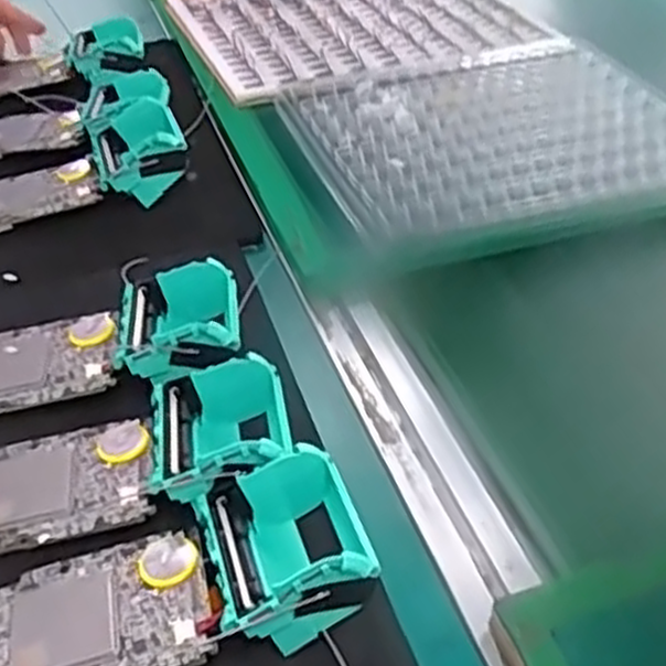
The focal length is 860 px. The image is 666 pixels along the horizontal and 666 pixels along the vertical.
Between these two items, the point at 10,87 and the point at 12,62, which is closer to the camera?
the point at 10,87

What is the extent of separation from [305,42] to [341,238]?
1.013 feet

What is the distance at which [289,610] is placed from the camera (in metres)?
0.327

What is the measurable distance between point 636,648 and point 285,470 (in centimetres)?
15.7

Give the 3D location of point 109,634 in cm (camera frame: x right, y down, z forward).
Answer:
(-8.6, 11.7, 34.1)

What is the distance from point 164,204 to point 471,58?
325 millimetres

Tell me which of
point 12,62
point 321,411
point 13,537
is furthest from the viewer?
point 12,62

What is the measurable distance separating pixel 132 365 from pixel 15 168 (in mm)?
277

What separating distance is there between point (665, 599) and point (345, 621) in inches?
5.06

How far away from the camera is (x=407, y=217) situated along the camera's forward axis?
55.0cm

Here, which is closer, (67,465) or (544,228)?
(67,465)

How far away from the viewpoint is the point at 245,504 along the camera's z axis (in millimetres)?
380

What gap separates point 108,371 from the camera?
17.74 inches

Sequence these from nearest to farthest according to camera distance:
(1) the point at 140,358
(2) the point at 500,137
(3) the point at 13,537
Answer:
(3) the point at 13,537
(1) the point at 140,358
(2) the point at 500,137

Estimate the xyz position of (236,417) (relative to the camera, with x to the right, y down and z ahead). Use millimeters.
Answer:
(-48, 42, 434)

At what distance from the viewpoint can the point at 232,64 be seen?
2.469 feet

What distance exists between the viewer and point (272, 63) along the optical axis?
0.746 meters

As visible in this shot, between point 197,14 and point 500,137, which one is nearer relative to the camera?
point 500,137

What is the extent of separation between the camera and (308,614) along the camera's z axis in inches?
13.16

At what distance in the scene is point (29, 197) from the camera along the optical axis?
0.600m

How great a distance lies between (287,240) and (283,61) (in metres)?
0.256

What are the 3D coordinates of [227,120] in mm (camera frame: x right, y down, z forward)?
(-85, -171, 692)

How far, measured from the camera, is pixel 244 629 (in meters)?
0.322
